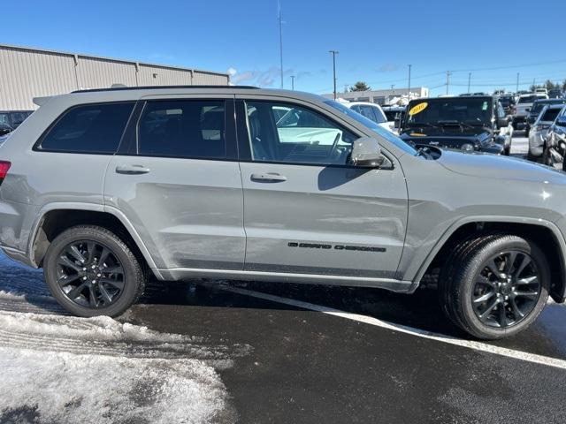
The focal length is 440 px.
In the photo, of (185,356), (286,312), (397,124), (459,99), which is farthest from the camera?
(397,124)

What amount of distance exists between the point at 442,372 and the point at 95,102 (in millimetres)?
3414

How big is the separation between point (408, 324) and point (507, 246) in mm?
1052

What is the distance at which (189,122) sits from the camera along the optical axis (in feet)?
11.6

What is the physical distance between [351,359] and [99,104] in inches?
113

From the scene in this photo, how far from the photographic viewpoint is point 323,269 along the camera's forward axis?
3383 millimetres

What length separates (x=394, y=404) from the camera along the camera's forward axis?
8.81ft

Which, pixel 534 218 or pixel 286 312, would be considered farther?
pixel 286 312

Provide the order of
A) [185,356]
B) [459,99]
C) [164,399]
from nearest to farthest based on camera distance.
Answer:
[164,399], [185,356], [459,99]

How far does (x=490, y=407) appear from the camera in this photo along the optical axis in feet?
8.71

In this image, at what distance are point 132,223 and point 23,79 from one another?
35.7m

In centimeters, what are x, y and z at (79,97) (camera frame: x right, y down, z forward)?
(-173, -97, 371)

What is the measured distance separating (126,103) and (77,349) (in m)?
1.98

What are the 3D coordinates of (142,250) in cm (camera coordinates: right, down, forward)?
(-114, 31, 355)

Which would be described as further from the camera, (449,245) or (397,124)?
(397,124)

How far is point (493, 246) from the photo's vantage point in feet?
10.4

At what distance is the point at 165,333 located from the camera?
3588mm

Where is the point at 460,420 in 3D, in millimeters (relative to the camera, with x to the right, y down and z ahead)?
(1029, 1214, 2537)

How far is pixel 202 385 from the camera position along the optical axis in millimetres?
2875

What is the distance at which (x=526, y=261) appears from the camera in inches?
128

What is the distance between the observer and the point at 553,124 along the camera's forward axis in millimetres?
8914

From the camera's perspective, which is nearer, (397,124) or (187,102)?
(187,102)

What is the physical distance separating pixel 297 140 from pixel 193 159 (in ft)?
2.90
